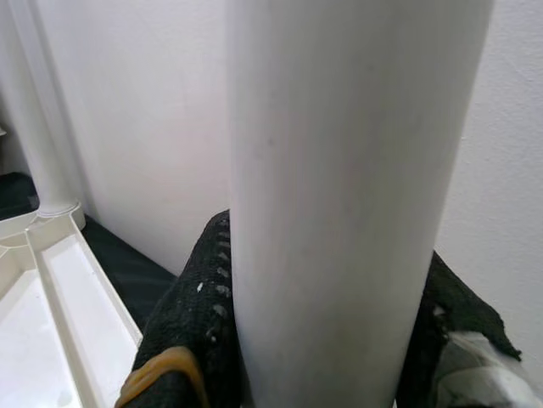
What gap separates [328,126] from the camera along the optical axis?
51mm

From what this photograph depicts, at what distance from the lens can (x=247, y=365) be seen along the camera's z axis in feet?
0.204

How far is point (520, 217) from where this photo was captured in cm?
23.1

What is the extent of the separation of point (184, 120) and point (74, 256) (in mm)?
177

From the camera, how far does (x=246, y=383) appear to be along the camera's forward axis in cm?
6.4

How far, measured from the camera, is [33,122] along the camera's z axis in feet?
1.558

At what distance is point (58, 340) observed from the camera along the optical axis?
0.262m

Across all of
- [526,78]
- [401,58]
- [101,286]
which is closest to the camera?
[401,58]

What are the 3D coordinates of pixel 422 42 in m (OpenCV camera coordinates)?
(0.021, -0.022, 0.047)

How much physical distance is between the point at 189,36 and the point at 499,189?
0.943 ft

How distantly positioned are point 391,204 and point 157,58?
14.09 inches

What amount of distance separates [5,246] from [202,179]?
0.732 feet

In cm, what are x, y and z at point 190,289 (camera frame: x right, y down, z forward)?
(-1.5, 1.6, 6.2)

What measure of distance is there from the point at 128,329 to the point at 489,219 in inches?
10.81

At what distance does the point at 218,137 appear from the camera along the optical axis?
1.127 ft

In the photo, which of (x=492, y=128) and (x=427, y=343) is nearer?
(x=427, y=343)

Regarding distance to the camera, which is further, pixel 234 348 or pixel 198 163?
pixel 198 163

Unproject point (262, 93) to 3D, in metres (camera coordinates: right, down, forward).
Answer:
(-0.002, -0.016, 0.052)

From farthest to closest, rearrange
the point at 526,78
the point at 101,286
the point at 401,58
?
the point at 101,286 > the point at 526,78 > the point at 401,58

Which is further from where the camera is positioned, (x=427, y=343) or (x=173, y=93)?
(x=173, y=93)

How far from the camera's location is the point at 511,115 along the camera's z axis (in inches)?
8.40

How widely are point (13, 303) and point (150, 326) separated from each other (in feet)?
1.081

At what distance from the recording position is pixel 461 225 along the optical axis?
25.3cm
